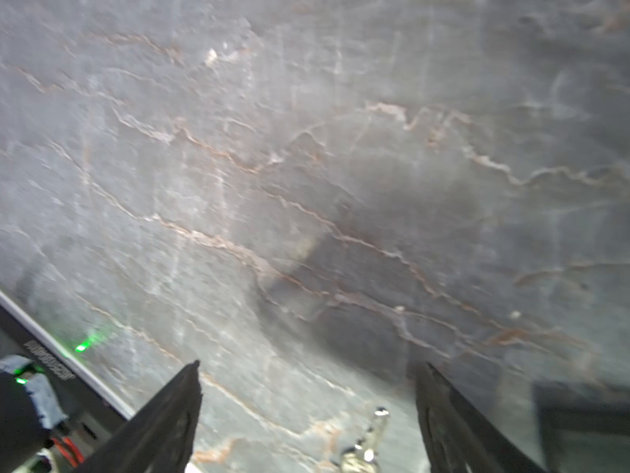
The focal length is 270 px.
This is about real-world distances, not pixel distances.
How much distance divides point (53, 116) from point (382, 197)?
0.567 feet

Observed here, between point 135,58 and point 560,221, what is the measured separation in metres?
0.16

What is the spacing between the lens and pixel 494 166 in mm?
78

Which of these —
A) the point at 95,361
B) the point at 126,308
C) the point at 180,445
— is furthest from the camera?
the point at 95,361

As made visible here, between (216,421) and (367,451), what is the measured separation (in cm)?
8.1

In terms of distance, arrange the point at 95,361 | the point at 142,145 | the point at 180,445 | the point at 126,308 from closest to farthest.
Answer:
1. the point at 180,445
2. the point at 142,145
3. the point at 126,308
4. the point at 95,361

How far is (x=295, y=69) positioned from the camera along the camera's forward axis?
8.9 centimetres

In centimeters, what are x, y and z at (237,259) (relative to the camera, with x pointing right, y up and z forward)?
(-3.4, -0.9, 11.5)

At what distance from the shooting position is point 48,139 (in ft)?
0.46

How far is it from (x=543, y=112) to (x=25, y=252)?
27.7cm

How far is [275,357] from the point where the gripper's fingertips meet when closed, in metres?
0.03

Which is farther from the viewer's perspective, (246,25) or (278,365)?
(278,365)

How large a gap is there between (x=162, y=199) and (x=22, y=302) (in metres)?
0.17

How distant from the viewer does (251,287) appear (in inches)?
4.58

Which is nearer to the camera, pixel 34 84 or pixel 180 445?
pixel 180 445

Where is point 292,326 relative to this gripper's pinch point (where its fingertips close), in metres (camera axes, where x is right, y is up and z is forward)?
(-0.006, 0.012, 0.018)

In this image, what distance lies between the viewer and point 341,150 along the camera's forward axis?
9.0cm

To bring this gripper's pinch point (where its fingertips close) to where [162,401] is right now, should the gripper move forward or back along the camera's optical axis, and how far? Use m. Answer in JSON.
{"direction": "back", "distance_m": 0.021}

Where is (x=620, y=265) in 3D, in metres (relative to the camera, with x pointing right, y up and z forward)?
(0.082, -0.007, 0.074)

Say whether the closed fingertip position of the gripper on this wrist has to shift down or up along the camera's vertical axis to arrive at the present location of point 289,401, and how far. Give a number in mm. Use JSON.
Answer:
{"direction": "down", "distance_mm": 23}

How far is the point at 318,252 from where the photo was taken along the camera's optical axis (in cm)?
10.2

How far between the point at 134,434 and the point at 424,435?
0.08 m

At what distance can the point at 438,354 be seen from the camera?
96 mm

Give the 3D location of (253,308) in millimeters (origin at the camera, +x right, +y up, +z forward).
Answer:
(-27, -30, 118)

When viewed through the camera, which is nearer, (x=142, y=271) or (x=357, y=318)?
(x=357, y=318)

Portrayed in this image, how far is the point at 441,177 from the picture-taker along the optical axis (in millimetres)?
83

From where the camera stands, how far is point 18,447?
0.16 metres
